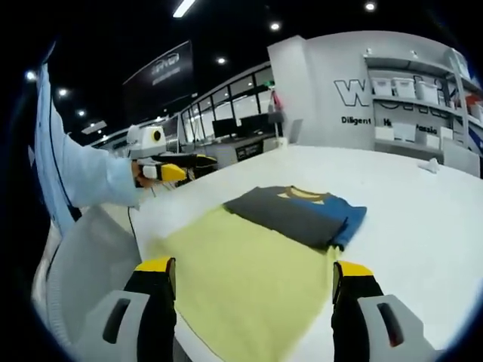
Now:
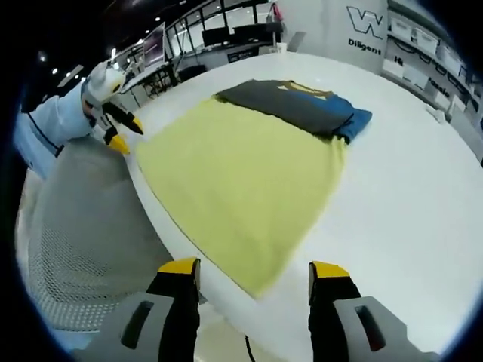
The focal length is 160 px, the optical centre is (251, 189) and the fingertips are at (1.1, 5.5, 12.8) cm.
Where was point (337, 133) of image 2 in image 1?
[332, 243]
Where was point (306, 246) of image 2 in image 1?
[299, 347]
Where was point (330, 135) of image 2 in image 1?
[326, 246]
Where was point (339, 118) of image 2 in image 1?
[334, 226]
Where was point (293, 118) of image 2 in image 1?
[292, 232]
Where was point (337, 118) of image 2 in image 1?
[332, 227]
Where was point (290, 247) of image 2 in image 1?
[285, 349]
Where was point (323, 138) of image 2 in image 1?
[319, 250]
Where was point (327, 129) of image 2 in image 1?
[322, 241]
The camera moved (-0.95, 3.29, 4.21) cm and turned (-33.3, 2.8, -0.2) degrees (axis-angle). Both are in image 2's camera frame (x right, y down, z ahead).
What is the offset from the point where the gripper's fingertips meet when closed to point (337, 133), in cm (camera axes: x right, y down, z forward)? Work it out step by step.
In image 1: (332, 243)
Lens distortion: too large to triangulate
Depth by eye ≈ 21.4 cm
Right of the camera ≈ 13.6 cm
Down from the camera ≈ -8.7 cm
From the fingertips = (right, down, depth) - fingertips = (13.6, -8.7, 21.4) - (1.1, 5.5, 12.8) = (12.5, -14.2, 8.6) cm
Between the fingers? no
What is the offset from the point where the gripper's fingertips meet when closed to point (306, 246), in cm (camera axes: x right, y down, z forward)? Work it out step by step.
In image 1: (299, 347)
Lens distortion: too large to triangulate
Depth by eye ≈ 14.4 cm
Right of the camera ≈ 5.4 cm
Down from the camera ≈ 5.6 cm
From the fingertips = (right, down, depth) - fingertips = (5.4, 5.6, 14.4) - (1.1, 5.5, 12.8) = (4.3, 0.1, 1.6) cm
Between the fingers? no
